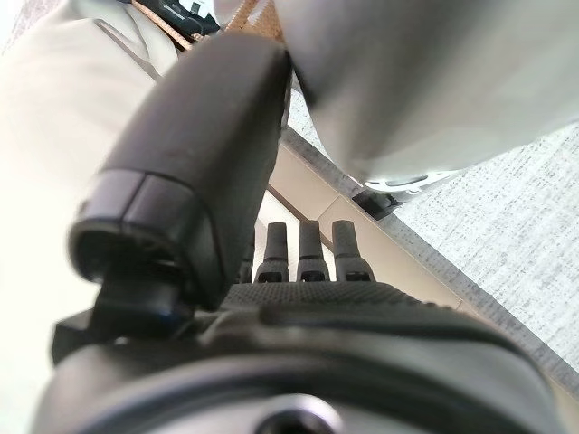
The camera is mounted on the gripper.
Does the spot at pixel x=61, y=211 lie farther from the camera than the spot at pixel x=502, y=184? No
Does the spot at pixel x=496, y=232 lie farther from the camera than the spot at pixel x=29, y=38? Yes
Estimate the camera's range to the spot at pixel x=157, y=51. 57.5 centimeters
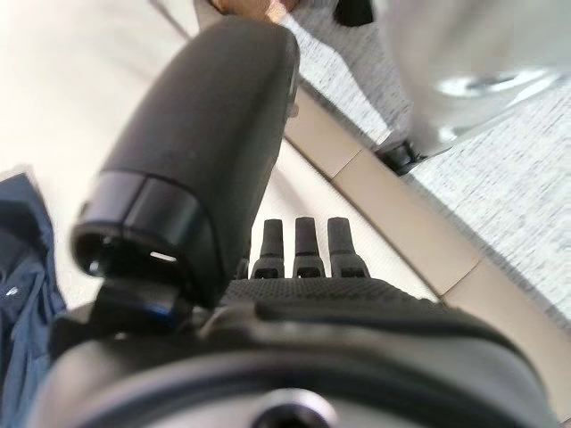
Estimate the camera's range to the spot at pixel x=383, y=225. 43.5 centimeters
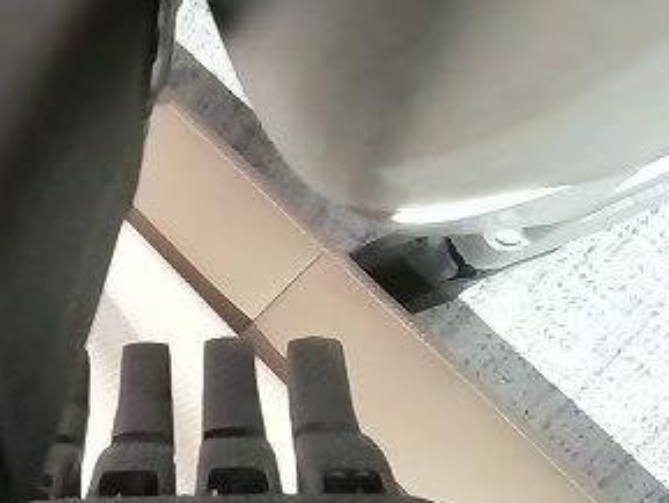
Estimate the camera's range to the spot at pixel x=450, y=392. 56.4 centimeters
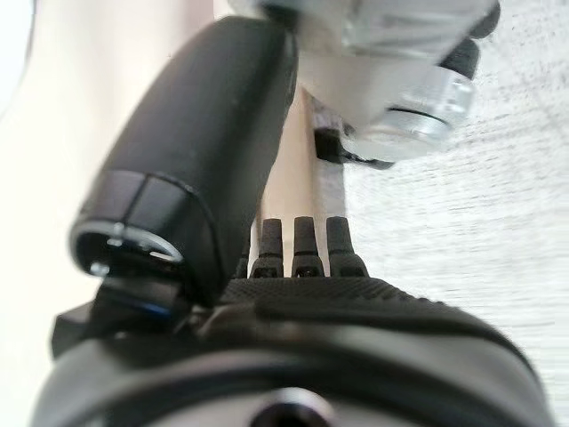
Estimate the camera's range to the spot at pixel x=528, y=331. 52.9 centimeters
